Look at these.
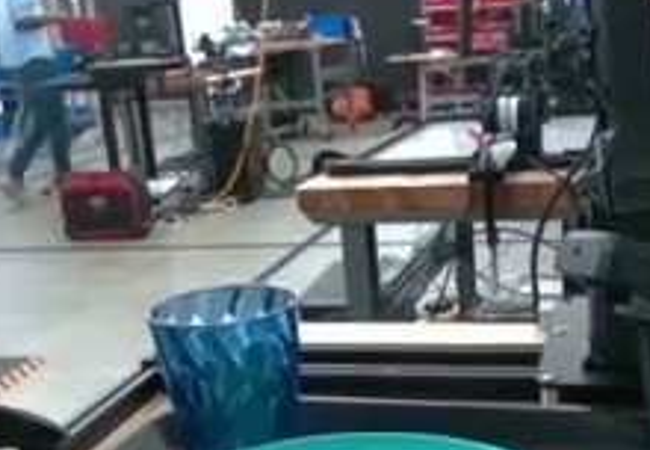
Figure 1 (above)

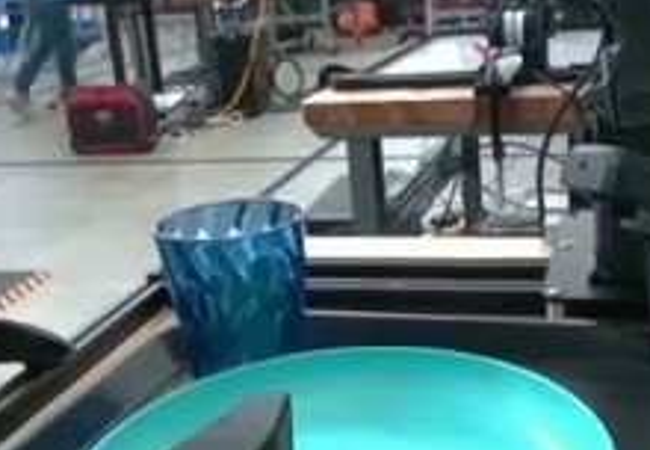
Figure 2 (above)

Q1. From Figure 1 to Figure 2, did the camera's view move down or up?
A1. down

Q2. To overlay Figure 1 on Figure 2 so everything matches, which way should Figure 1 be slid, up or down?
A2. up

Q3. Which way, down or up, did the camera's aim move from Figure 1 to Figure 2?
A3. down

